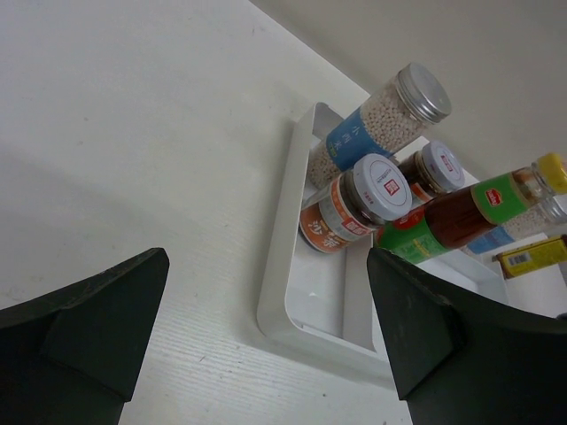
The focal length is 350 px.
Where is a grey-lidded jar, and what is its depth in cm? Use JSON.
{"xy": [412, 102], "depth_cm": 28.9}
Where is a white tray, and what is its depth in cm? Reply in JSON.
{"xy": [323, 318], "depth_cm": 31.5}
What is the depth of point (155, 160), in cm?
29.1
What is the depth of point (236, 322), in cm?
26.8
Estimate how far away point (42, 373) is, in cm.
7.4
